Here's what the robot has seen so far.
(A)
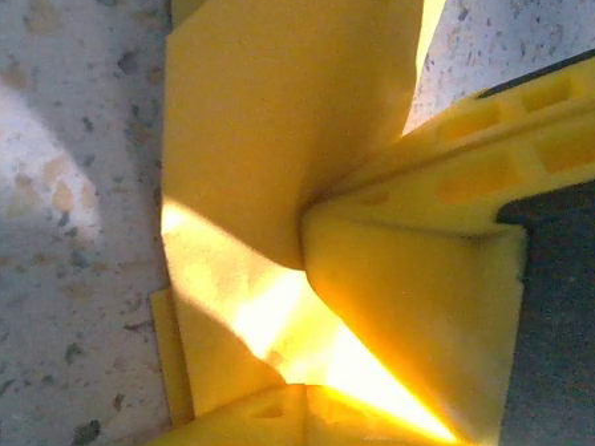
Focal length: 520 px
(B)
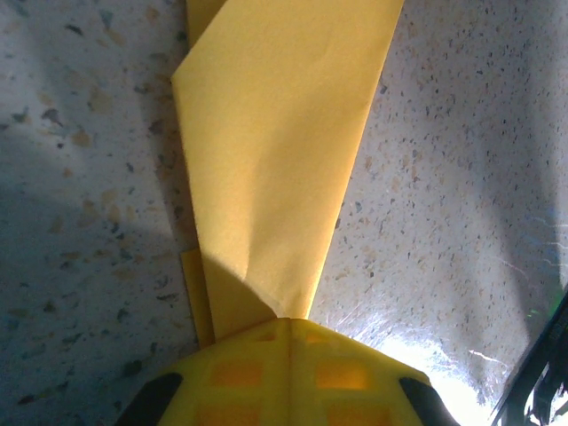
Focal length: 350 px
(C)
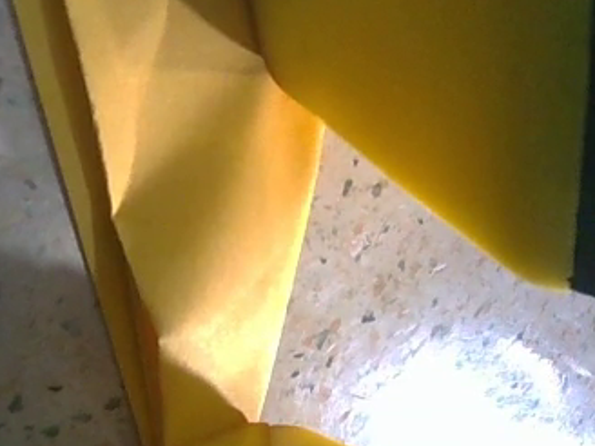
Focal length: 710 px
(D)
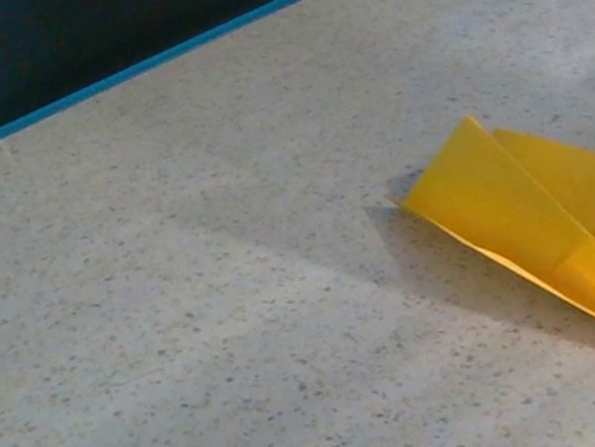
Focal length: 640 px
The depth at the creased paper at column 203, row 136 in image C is 73 mm.
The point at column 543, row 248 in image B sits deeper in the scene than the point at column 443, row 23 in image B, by 127 mm.
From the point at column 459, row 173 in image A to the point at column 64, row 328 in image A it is 55 mm.
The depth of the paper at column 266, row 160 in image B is 76 mm.
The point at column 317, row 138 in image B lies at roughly 85 mm from the camera.
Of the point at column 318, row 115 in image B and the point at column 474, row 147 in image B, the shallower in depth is the point at column 318, row 115 in image B.
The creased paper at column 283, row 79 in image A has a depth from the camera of 72 mm.
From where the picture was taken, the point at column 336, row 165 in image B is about 91 mm away.
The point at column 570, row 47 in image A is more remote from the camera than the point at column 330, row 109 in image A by 56 mm.
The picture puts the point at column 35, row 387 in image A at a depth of 62 mm.
